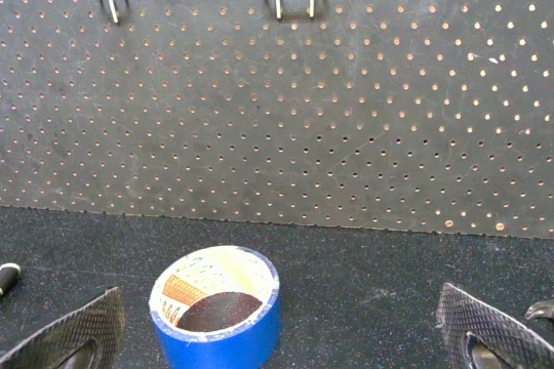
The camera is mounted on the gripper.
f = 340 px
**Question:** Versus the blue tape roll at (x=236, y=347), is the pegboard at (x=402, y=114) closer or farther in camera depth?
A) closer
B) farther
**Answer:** B

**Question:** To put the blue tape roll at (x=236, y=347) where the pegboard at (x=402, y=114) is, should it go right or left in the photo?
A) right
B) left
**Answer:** A

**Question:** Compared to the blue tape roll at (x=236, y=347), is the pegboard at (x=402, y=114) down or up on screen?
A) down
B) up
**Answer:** B

